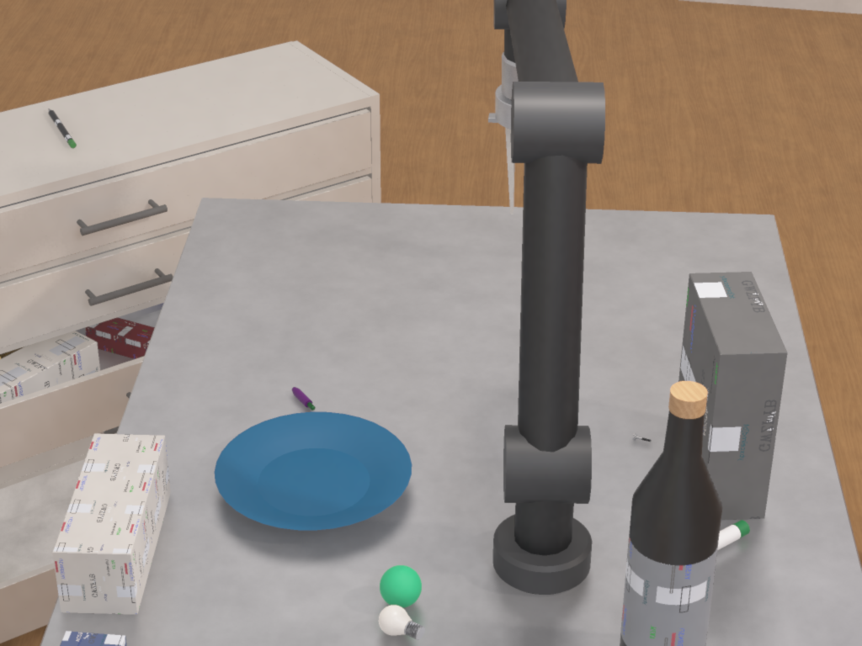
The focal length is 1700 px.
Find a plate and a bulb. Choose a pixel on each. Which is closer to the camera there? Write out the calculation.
Plate: at (313, 471), depth ≈ 177.4 cm
Bulb: at (399, 622), depth ≈ 155.1 cm
Compare the depths: 155.1 < 177.4
Answer: bulb
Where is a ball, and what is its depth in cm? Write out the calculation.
Position in the image: (401, 586)
Edges: (380, 586), (421, 586)
Size in the image = 421 − 380 = 41 px
True size ≈ 3.8 cm
Distance = focal length × true size ÷ size in the image = 1700 × 3.8 ÷ 41 = 157.6 cm
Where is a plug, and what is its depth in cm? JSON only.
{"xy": [303, 398], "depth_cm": 188.0}
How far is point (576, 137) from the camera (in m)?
1.463
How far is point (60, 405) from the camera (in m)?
2.394
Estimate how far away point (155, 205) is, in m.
2.449
